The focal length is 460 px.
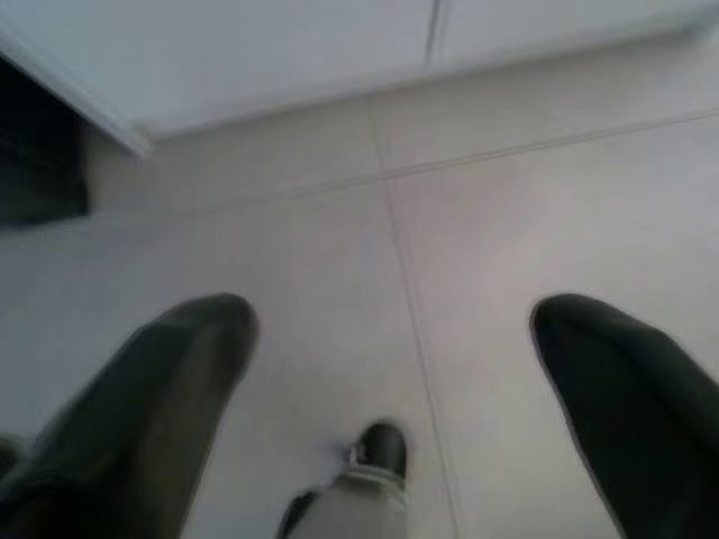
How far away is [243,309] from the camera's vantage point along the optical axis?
9.9 cm

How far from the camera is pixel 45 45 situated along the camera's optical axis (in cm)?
44.6

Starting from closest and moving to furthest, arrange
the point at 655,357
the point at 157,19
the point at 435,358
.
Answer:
1. the point at 655,357
2. the point at 157,19
3. the point at 435,358

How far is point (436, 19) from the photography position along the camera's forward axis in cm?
50.4

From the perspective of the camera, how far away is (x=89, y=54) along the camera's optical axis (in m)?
0.47

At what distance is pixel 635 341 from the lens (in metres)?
0.07

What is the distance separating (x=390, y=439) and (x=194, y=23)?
1.726 ft

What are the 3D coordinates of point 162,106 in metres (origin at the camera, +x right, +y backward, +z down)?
(-0.258, -0.592, -0.205)

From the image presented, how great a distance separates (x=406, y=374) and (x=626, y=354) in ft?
1.82

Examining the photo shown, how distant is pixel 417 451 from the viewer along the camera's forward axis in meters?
0.59

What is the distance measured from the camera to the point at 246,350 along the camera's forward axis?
0.330 ft

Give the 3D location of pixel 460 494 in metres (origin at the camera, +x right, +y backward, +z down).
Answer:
(0.128, -0.581, 0.297)

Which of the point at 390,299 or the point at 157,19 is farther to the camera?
the point at 390,299

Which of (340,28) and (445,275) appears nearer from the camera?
(340,28)

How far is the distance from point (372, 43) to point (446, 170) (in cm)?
20.5

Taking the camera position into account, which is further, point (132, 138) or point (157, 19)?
point (132, 138)

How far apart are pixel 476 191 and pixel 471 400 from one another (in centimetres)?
28.4

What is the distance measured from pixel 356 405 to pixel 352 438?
0.141 ft

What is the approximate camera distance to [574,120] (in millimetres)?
647

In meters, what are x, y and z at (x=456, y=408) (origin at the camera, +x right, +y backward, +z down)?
(0.126, -0.597, 0.190)

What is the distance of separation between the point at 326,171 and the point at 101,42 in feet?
1.02

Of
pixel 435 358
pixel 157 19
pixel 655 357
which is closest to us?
pixel 655 357

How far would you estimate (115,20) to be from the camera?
430mm
